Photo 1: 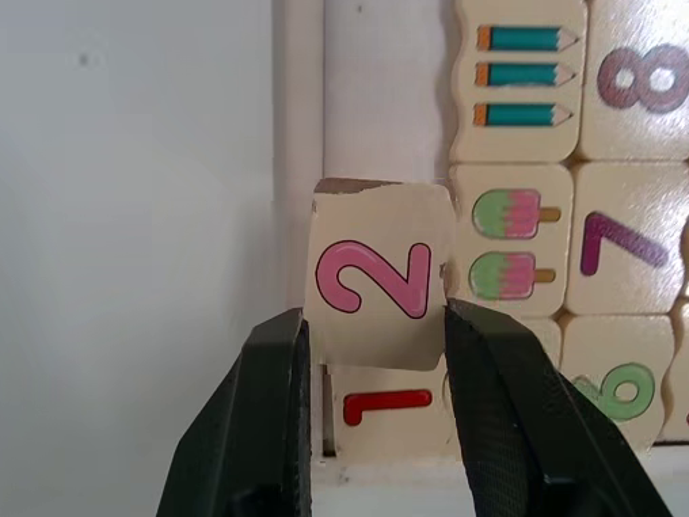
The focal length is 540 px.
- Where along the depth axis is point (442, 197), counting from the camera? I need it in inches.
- approx. 3.8 in
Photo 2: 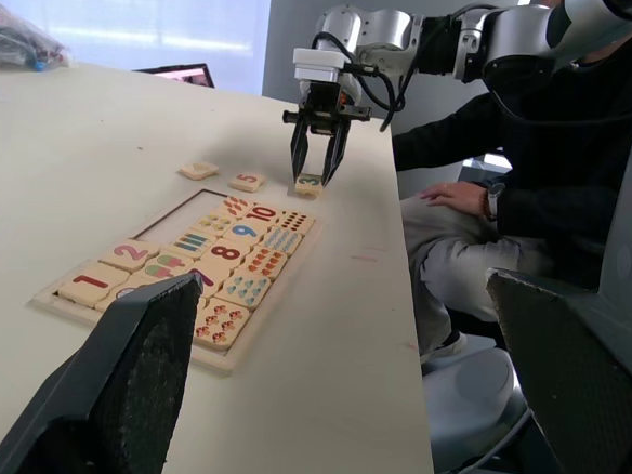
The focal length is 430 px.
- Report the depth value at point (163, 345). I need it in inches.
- approx. 3.0 in
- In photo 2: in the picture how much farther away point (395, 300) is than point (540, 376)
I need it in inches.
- approx. 9.0 in
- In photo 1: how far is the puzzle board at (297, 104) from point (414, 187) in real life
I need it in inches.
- approx. 1.4 in
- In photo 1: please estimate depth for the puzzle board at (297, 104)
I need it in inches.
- approx. 4.5 in
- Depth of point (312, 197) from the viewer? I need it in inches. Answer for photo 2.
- approx. 17.3 in
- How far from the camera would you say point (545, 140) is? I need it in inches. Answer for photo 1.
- approx. 4.7 in
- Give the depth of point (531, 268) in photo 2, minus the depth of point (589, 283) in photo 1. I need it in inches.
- 29.3 in
